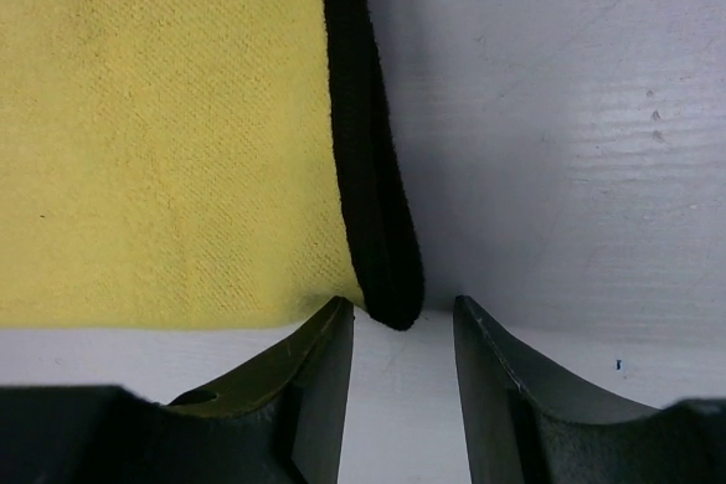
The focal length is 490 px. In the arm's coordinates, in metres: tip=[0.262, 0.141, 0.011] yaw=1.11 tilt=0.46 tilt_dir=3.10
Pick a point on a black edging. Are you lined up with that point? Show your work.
Black edging: pixel (381, 240)
Spot straight below the gripper: (402, 307)
Error right in the image ≈ -0.005 m
Error up in the image ≈ 0.026 m
Image right, in the arm's axes = (cos(yaw), sin(yaw)) = (cos(1.11), sin(1.11)) = (0.445, 0.896)
Image up, in the arm's axes = (-sin(yaw), cos(yaw)) = (-0.896, 0.445)
Move = error right · image right + error up · image up = -0.005 · (0.445, 0.896) + 0.026 · (-0.896, 0.445) = (-0.026, 0.007) m
New position = tip + move = (0.262, 0.141) + (-0.026, 0.007) = (0.236, 0.148) m
Distance to move = √((-0.026)² + 0.007²) = 0.027 m
Lined up (within 0.02 m)? 0.027 ≥ 0.02, so no
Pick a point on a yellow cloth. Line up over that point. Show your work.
Yellow cloth: pixel (169, 191)
Spot straight below the gripper: (402, 307)
Error right in the image ≈ -0.073 m
Error up in the image ≈ 0.033 m
Image right, in the arm's axes = (cos(yaw), sin(yaw)) = (cos(1.11), sin(1.11)) = (0.445, 0.896)
Image up, in the arm's axes = (-sin(yaw), cos(yaw)) = (-0.896, 0.445)
Move = error right · image right + error up · image up = -0.073 · (0.445, 0.896) + 0.033 · (-0.896, 0.445) = (-0.062, -0.051) m
New position = tip + move = (0.262, 0.141) + (-0.062, -0.051) = (0.200, 0.090) m
Distance to move = √((-0.062)² + (-0.051)²) = 0.080 m
Lined up before moving (within 0.02 m)? 0.080 ≥ 0.02, so no
